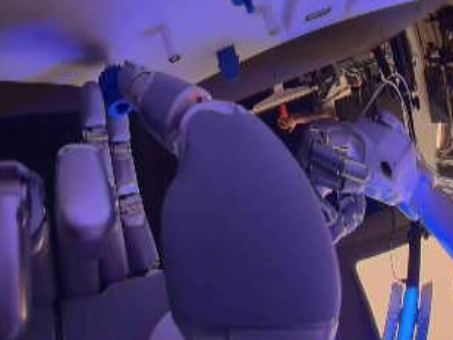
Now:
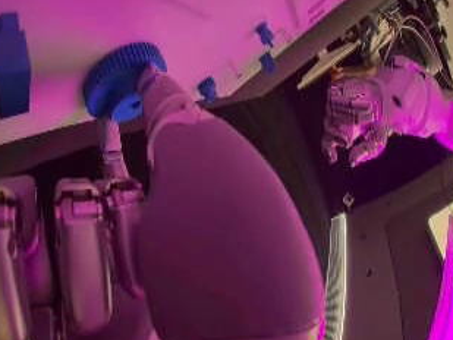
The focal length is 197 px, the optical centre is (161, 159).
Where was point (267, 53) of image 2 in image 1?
[231, 48]
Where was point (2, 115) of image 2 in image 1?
moved
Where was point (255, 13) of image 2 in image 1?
out of view
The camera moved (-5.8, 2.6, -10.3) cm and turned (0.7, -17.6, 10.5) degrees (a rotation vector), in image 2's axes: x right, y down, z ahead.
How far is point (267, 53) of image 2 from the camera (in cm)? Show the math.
Same point in image 1: (231, 48)
Lens distortion: too large to triangulate
Depth ≈ 24.5 cm
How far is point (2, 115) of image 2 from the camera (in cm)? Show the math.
Same point in image 1: it moved, so can't triangulate
Depth ≈ 5.8 cm
